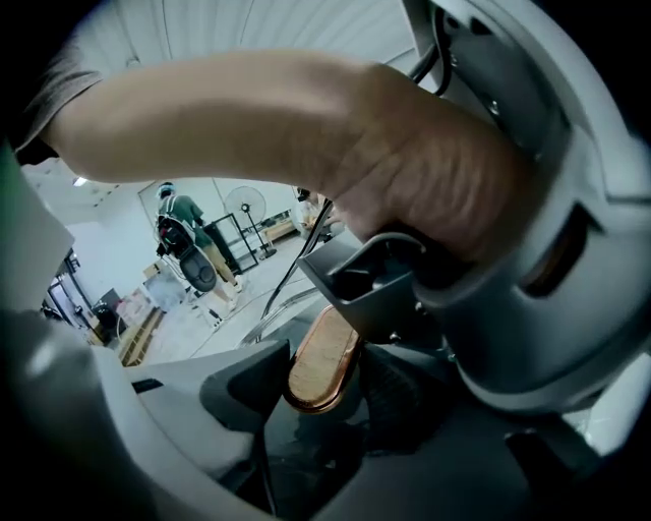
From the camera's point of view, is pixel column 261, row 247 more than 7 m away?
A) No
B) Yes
A)
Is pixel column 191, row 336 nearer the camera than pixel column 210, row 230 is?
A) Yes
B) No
A)
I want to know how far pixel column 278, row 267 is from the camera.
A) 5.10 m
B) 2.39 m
B)
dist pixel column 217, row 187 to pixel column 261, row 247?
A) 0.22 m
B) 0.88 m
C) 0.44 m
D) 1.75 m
D)
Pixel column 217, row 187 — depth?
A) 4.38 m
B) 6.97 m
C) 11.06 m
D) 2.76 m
D)
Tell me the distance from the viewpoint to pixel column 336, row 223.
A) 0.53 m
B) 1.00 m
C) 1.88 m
C)
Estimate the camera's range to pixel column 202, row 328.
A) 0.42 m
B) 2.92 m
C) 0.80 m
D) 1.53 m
D)
